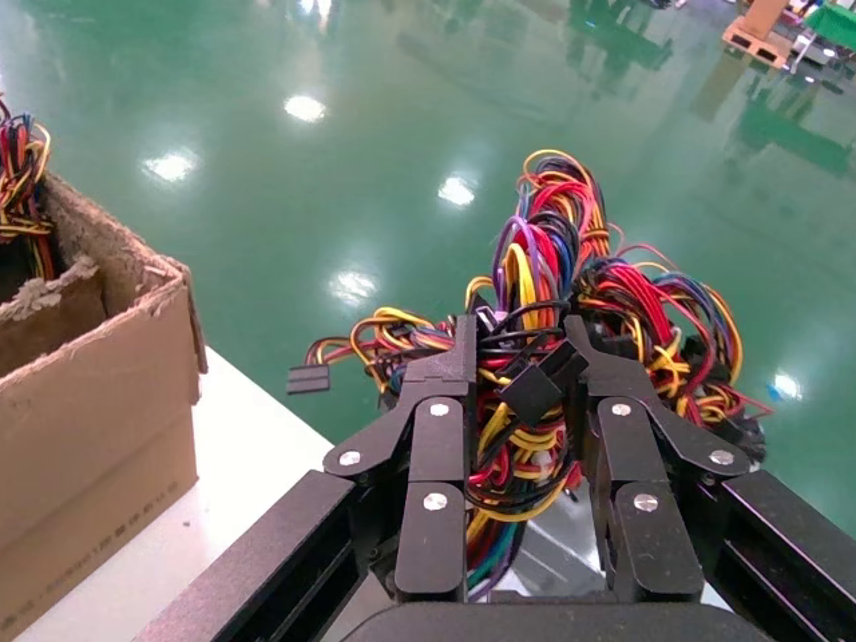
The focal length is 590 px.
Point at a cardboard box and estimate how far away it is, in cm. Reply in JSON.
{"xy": [58, 388], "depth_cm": 33.2}
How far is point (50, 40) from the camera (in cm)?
211.3
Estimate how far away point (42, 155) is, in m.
0.395
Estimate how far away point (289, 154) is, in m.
2.088
